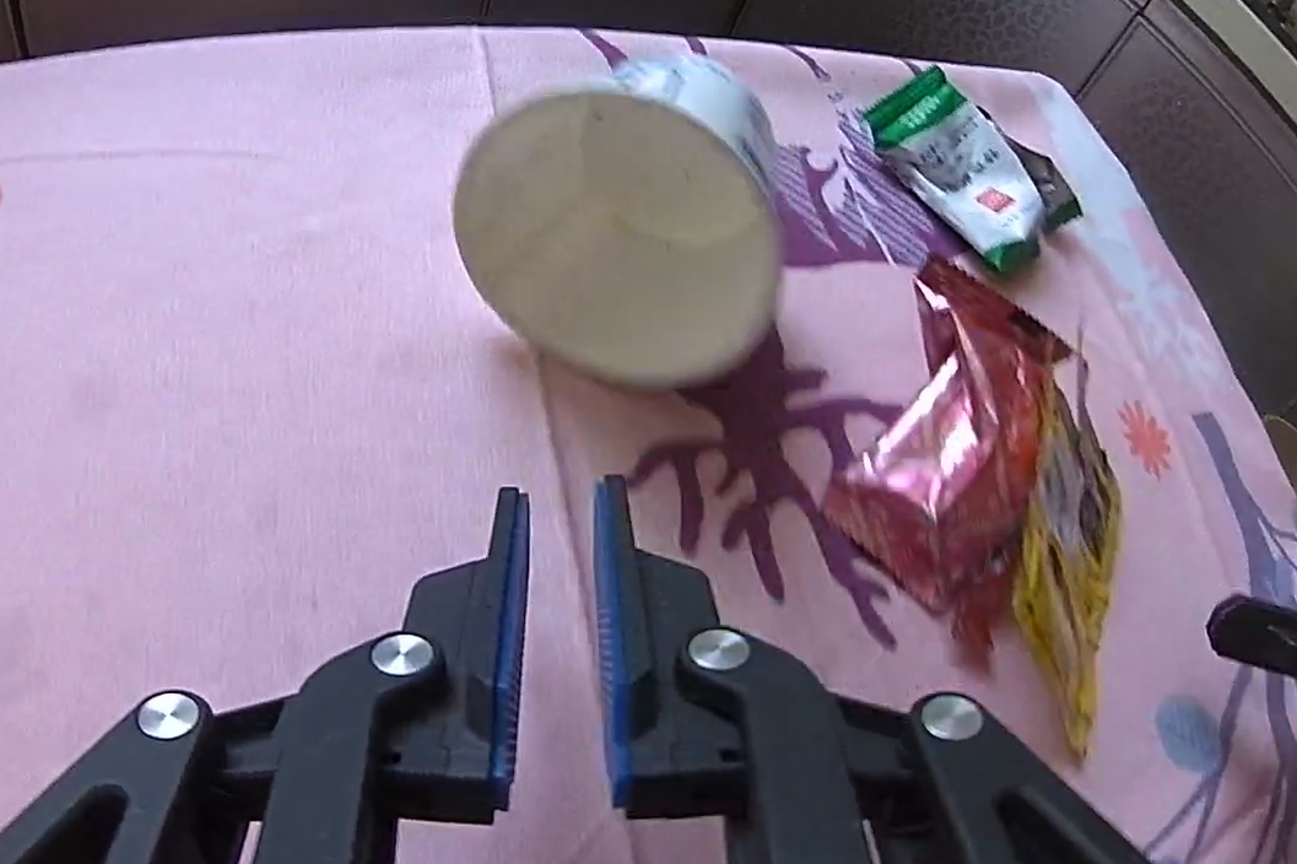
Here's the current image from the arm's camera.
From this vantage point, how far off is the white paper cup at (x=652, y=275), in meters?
0.151 m
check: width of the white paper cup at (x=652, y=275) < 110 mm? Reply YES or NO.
YES
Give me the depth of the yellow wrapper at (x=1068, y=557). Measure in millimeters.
148 mm
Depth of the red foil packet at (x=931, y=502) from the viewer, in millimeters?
153 mm
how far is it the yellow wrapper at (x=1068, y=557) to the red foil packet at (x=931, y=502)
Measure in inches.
1.7 in
